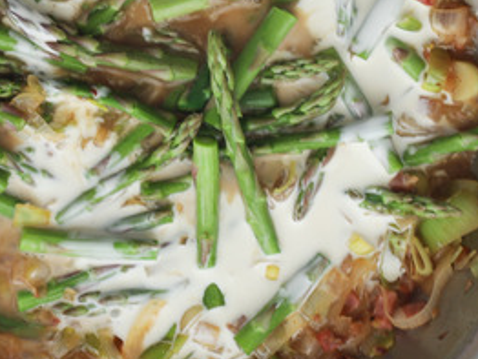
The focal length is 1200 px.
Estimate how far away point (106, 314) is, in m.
0.432
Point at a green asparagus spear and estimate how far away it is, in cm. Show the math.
Location: (238, 146)
Opposite edges: (210, 35), (269, 254)
Apparent span = sqrt((269 - 210)^2 + (254 - 35)^2) = 227 px
Physical span ≈ 8.0 cm
Distance = focal length * physical span / apparent span = 1200 * 8.0 / 227 = 42.3 cm
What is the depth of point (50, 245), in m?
0.426
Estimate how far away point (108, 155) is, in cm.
42.8
